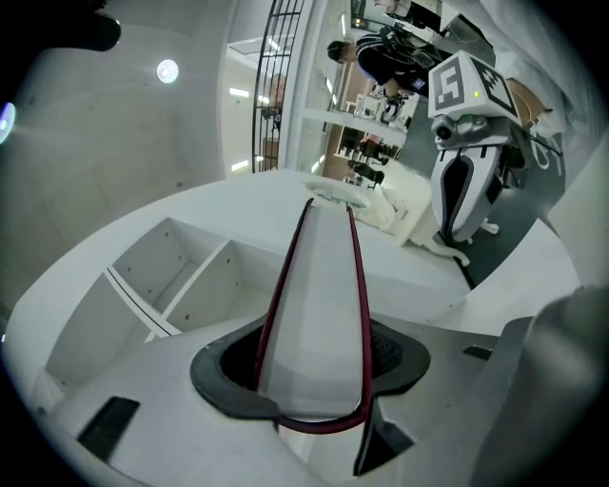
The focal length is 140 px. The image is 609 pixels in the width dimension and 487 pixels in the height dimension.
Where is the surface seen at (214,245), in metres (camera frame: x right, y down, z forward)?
(-0.302, 0.012, 0.416)

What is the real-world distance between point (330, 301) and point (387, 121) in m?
4.107

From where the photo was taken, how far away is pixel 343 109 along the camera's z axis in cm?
251.4

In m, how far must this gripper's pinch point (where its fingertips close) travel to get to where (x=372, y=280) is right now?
0.317

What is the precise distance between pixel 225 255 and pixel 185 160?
4.089 metres

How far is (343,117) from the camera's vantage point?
2540mm

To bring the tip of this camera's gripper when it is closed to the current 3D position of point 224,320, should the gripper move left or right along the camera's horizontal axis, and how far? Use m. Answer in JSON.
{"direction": "left", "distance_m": 0.290}

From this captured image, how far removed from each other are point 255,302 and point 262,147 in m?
4.133

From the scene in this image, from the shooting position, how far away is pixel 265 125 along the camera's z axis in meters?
3.020

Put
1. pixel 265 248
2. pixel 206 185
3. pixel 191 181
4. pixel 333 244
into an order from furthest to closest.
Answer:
1. pixel 191 181
2. pixel 206 185
3. pixel 265 248
4. pixel 333 244

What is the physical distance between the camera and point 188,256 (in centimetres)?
52.2

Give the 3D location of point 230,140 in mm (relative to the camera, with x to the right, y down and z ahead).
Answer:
(-2178, -2866, 3256)

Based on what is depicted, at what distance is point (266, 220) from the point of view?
2.830ft

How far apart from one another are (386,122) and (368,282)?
3.914 metres

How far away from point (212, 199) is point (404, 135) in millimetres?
3950

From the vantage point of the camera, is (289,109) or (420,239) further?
(289,109)

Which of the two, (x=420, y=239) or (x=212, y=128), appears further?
(x=212, y=128)

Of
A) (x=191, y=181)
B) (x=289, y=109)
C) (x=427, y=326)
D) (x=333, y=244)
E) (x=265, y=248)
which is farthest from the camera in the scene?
(x=191, y=181)

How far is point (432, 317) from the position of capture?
0.447 meters

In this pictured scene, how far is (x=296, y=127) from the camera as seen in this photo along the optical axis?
2.779 m

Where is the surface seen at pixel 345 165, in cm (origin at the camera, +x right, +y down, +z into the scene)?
(135.0, -277.9, 473.1)

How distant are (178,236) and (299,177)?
1.534 m

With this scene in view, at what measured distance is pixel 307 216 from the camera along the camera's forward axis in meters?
0.130

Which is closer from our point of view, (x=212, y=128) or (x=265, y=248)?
(x=265, y=248)

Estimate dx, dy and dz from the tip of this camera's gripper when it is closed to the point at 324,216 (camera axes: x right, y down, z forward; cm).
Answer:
(0.8, -7.7, 2.2)

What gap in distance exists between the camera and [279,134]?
2930mm

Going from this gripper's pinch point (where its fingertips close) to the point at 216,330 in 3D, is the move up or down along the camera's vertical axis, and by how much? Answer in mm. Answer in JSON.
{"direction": "down", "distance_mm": 223}
